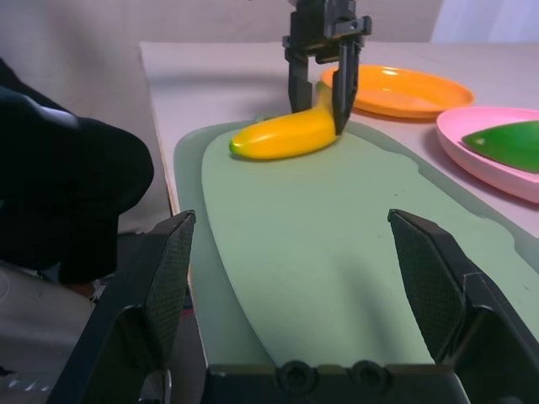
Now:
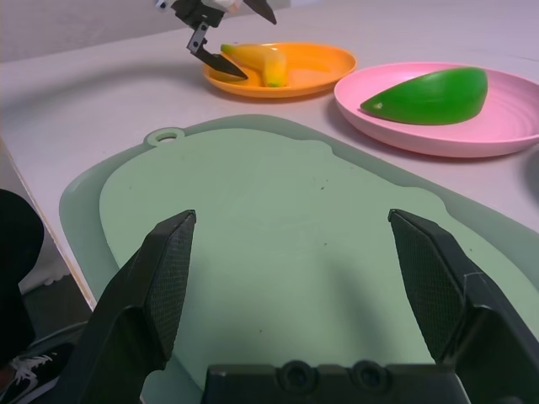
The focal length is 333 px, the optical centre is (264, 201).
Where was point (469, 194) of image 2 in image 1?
out of view
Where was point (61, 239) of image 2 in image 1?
[170, 169]
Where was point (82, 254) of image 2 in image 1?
[182, 183]
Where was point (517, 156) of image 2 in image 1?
out of view
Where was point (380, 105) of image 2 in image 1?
[482, 141]
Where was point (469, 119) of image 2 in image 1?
out of view
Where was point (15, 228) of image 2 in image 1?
[134, 167]
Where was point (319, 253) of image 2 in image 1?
[371, 243]
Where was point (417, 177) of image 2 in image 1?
[497, 212]
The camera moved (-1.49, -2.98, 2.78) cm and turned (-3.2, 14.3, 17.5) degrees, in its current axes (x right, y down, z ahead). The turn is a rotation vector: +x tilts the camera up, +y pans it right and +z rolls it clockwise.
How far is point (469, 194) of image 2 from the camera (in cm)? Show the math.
Match in image 1: out of view, so can't triangulate
Depth ≈ 23.1 cm
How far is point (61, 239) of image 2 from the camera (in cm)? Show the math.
Match in image 1: (170, 169)
Lens distortion: small
Corrected for the turn = (170, 169) rotated by (3.2, -14.3, -17.5) degrees = (63, 193)
Shift in y = 193 - 239 = -46 px
Pixels from centre = 193 - 201 = -8 px
Depth = (focal length · move down - pixels from centre · move ahead) / shift = (333 · (-2.98) - (-8) · 2.78) / (-46) = (-992.34 - (-22.24)) / (-46) = -970.1 / (-46) = 21.1 cm
